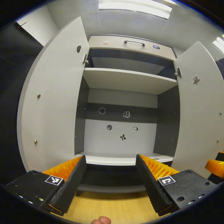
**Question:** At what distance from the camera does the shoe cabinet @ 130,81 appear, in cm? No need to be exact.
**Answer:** The shoe cabinet @ 130,81 sits about 46 cm away.

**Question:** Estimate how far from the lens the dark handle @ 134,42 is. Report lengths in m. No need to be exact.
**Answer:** About 0.40 m.

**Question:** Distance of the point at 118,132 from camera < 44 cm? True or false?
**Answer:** false

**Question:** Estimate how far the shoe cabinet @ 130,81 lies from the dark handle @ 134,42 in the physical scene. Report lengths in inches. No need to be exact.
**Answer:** They're about 10 in apart.

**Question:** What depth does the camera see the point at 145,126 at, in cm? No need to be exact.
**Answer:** I'd estimate 62 cm.

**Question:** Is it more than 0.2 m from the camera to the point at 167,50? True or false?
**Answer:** true

